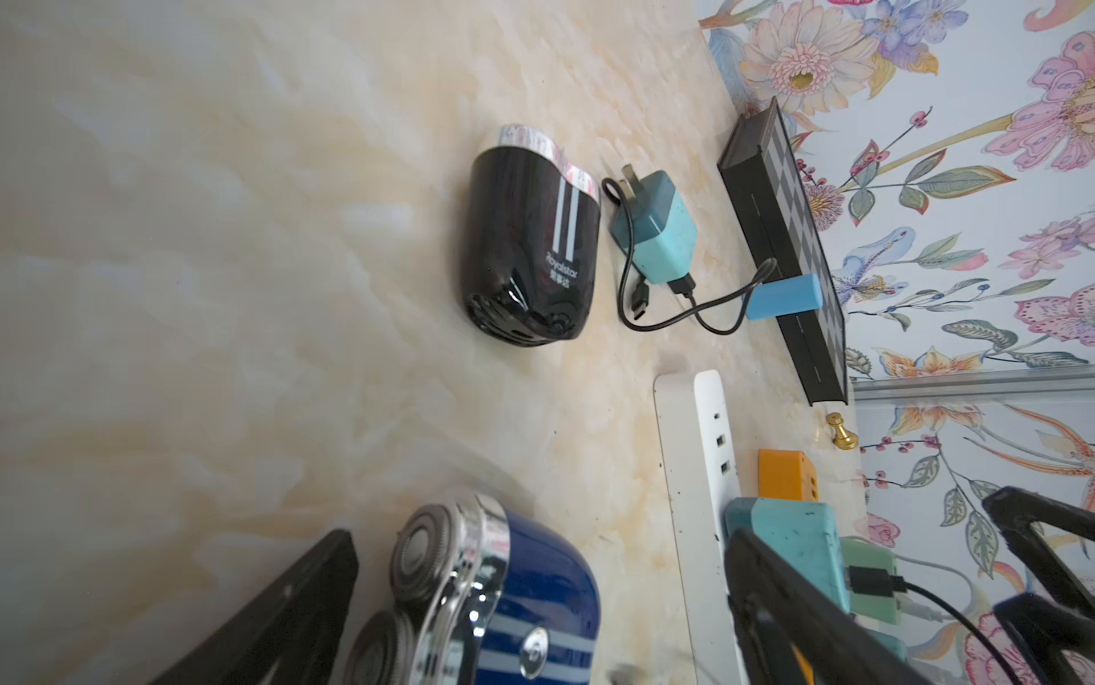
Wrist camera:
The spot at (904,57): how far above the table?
Its height is 14.8 cm.

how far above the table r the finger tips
I'd estimate 4.0 cm.

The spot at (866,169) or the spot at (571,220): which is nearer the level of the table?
The spot at (571,220) is lower.

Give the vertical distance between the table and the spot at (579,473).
It's 0.0 cm up.

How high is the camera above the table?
It's 11.5 cm up.

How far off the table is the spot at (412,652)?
It's 3.3 cm up.

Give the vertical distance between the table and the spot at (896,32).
It's 14.5 cm up.

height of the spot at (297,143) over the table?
Its height is 0.0 cm.

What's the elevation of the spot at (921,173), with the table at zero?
It's 14.6 cm up.

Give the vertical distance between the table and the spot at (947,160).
It's 16.9 cm up.

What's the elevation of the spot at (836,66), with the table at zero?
It's 9.5 cm up.

